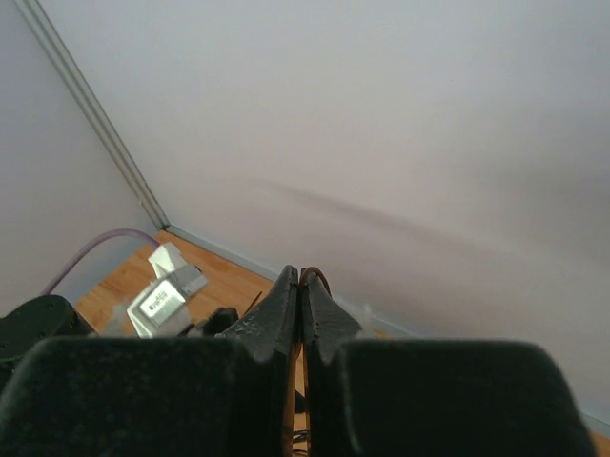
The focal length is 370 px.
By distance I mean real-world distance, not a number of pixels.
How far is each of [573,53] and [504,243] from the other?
0.692 ft

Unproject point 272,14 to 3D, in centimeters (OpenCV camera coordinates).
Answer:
(-3.3, -23.1, 40.2)

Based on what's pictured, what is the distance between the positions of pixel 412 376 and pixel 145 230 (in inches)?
43.49

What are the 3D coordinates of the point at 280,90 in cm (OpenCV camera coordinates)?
(-2.7, -17.1, 46.8)

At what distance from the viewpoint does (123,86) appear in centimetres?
70.2

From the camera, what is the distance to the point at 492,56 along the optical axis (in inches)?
11.94

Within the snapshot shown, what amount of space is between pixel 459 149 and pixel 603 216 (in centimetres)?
14.1

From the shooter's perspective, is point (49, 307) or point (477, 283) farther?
point (477, 283)

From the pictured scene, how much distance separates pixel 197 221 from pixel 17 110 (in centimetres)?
42.7

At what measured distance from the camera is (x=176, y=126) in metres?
0.681

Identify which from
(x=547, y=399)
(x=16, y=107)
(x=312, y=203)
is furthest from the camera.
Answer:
(x=16, y=107)

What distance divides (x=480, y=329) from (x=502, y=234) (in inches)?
7.88

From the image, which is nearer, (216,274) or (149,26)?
(149,26)

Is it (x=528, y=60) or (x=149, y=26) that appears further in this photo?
(x=149, y=26)

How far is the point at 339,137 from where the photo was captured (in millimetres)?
463

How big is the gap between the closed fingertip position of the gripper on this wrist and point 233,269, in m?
0.734

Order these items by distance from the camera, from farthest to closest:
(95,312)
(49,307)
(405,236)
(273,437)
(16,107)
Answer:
(95,312), (16,107), (405,236), (49,307), (273,437)

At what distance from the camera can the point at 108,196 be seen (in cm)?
93.2

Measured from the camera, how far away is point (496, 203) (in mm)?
392

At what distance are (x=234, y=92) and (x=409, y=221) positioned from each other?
30.0cm

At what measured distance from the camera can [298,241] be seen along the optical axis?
69.2cm

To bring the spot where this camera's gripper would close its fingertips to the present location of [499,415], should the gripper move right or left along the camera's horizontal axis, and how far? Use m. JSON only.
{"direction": "right", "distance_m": 0.023}

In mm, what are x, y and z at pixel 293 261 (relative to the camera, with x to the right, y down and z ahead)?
(-19, 72, 759)

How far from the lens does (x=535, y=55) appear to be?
0.936ft

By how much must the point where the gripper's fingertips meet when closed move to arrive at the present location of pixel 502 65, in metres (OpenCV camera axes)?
(0.172, -0.153, 0.154)

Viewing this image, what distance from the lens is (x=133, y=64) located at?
2.071 feet

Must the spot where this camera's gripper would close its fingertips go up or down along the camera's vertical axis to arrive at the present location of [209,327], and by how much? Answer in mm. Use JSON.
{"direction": "down", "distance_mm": 73}
